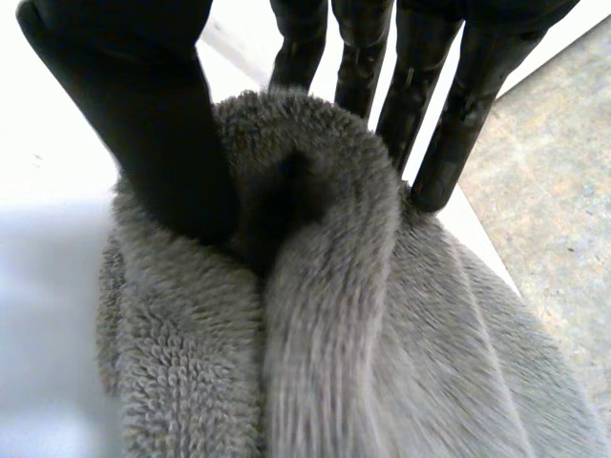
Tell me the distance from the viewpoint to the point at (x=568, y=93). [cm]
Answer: 68.9
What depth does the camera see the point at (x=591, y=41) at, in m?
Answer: 0.693
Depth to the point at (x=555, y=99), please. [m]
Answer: 0.703
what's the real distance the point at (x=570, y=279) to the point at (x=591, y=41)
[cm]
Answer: 45.8
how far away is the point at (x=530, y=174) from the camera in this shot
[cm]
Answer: 68.5
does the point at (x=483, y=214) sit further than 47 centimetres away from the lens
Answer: yep
